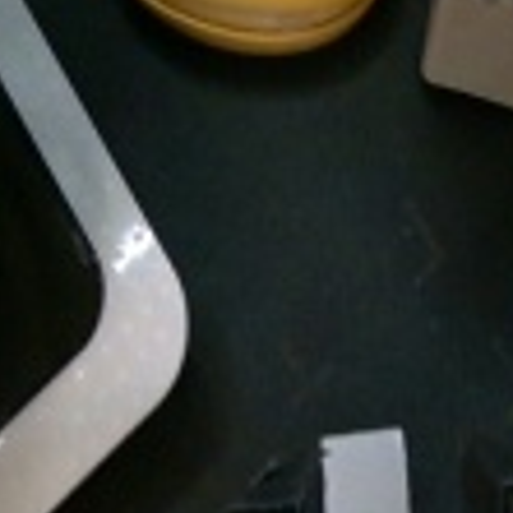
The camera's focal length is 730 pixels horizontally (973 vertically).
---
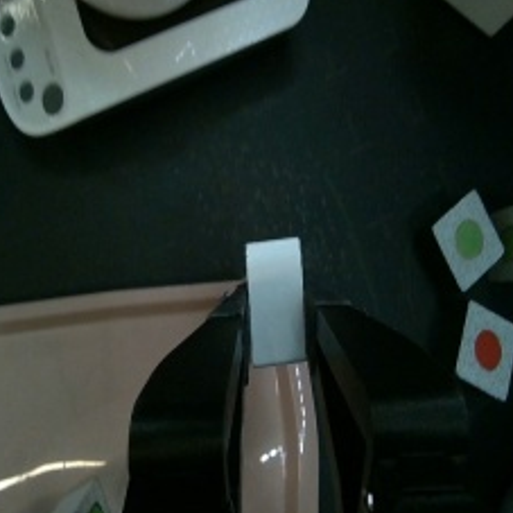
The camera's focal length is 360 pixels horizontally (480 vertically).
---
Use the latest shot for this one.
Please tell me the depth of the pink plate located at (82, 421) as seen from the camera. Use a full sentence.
In camera coordinates, the pink plate located at (82, 421) has a depth of 19.8 centimeters.
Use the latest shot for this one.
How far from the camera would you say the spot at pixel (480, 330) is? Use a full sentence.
The estimated depth of the spot at pixel (480, 330) from the camera is 21.3 centimeters.
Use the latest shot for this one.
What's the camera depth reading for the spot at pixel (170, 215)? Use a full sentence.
From the lens, the spot at pixel (170, 215) is about 21.6 centimeters away.
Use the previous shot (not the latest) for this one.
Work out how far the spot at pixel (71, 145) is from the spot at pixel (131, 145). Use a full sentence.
The spot at pixel (71, 145) and the spot at pixel (131, 145) are 3.2 centimeters apart.
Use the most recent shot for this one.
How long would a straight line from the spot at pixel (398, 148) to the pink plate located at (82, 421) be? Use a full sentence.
A straight line from the spot at pixel (398, 148) to the pink plate located at (82, 421) would be 23.2 centimeters long.
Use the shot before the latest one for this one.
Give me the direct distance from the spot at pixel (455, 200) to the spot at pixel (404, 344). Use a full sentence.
The spot at pixel (404, 344) lies at a distance from the spot at pixel (455, 200) of about 3.5 centimeters.
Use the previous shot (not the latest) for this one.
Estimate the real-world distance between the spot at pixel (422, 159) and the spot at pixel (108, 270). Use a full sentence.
A straight line from the spot at pixel (422, 159) to the spot at pixel (108, 270) would be 9.2 centimeters long.
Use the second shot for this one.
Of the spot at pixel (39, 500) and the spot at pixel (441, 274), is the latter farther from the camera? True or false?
true
